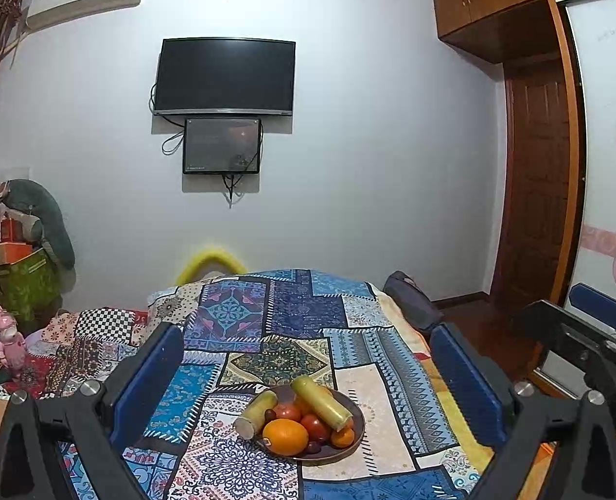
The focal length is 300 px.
The distance between the lens and pixel (245, 135) is 4.6 feet.
Comparing pixel (248, 31) and pixel (253, 426), the more distant object is pixel (248, 31).
In the depth comparison of pixel (210, 237) and pixel (278, 386), the closer one is pixel (278, 386).
